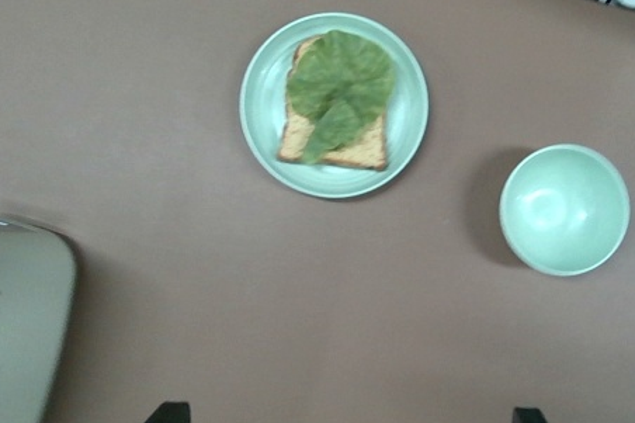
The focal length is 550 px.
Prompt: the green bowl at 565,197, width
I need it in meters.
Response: 0.133 meters

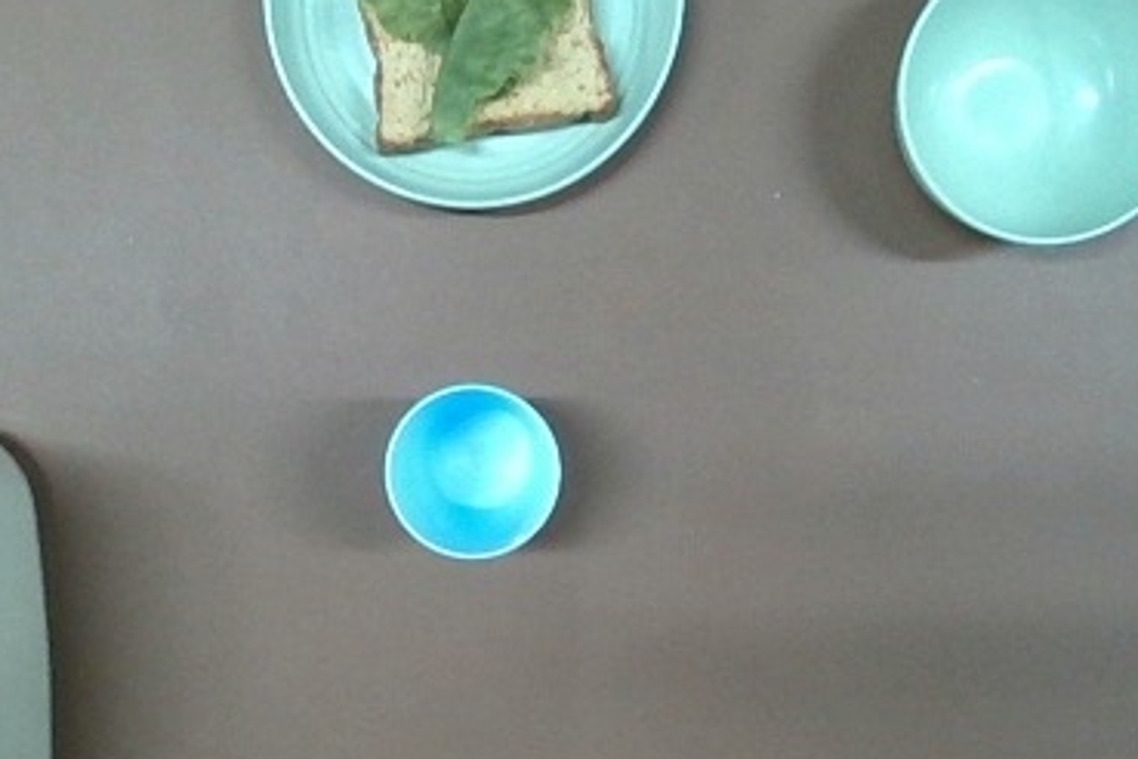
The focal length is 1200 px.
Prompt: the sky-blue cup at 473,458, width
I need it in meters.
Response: 0.082 meters

